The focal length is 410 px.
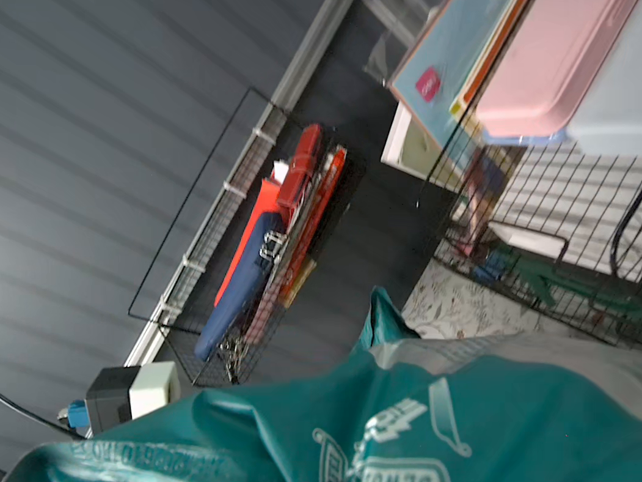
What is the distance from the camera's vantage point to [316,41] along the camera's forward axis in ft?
2.16

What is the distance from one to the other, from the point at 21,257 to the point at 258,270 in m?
0.34

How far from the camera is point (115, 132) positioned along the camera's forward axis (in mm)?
608

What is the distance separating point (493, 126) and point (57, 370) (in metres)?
0.69

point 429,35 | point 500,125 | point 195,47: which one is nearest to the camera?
point 500,125

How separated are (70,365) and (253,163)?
0.41 metres

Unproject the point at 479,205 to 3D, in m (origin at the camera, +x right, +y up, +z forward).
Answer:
(0.195, 0.039, 0.493)

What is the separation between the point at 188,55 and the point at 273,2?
144mm

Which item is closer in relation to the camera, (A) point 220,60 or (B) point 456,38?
(B) point 456,38

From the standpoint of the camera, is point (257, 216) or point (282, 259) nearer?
point (282, 259)

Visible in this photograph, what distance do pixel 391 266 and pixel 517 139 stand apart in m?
0.45

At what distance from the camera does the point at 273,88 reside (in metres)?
0.66

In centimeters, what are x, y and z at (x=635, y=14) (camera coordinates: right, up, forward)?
(23.9, 15.8, 30.5)

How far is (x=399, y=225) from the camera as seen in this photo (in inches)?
30.76

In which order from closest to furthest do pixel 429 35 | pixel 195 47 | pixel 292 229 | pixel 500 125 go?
pixel 500 125 → pixel 429 35 → pixel 292 229 → pixel 195 47

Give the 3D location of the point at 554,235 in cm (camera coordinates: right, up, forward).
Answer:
(18.6, 0.4, 31.4)

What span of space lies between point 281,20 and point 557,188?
1.541 feet

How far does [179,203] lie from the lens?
651 millimetres

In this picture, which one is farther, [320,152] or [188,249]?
[188,249]

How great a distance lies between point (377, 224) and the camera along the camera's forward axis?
769 millimetres

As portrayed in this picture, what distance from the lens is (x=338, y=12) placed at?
2.159 feet

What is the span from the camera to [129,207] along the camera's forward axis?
0.63 m

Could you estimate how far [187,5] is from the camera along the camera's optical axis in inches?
23.72
